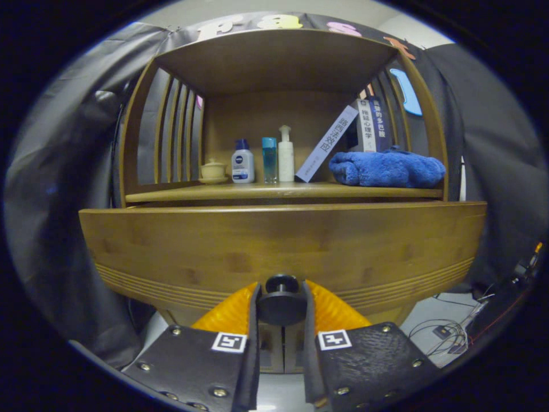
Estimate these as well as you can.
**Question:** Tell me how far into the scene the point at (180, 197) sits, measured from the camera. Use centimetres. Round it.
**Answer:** The camera is 24 cm from the point at (180, 197).

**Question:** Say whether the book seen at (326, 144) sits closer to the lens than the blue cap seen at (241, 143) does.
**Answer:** yes

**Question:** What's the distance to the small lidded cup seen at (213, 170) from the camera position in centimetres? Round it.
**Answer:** It's 50 cm away.

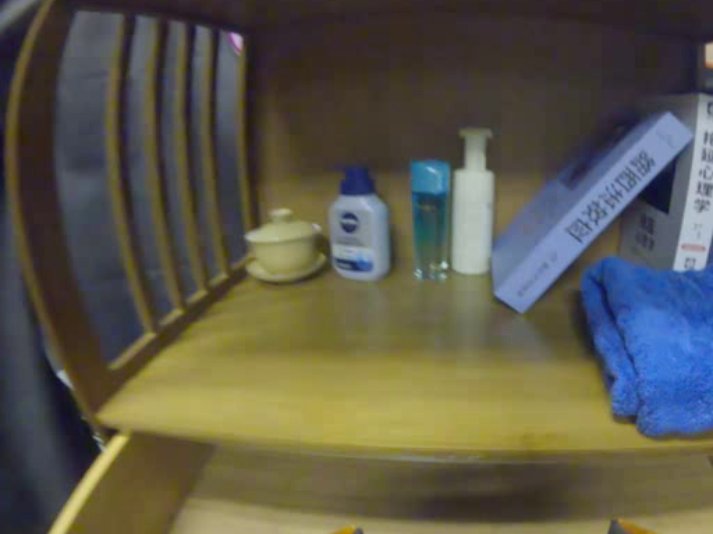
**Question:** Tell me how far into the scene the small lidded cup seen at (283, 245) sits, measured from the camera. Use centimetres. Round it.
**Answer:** The camera is 51 cm from the small lidded cup seen at (283, 245).

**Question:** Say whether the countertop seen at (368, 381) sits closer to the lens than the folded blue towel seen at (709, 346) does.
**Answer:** no

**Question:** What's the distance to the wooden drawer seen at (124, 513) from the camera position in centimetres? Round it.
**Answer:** It's 27 cm away.

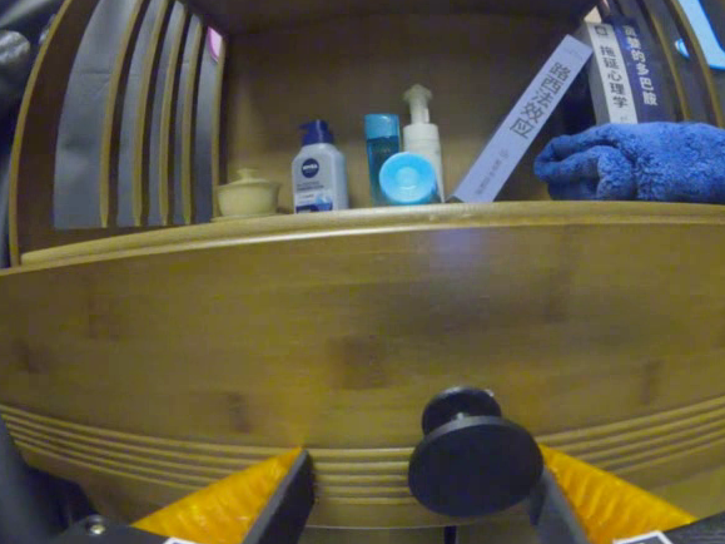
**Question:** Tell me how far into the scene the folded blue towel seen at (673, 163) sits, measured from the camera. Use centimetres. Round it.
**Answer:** The camera is 16 cm from the folded blue towel seen at (673, 163).

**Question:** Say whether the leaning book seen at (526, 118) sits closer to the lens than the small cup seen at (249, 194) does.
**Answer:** yes

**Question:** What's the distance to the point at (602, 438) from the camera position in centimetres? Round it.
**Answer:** It's 13 cm away.

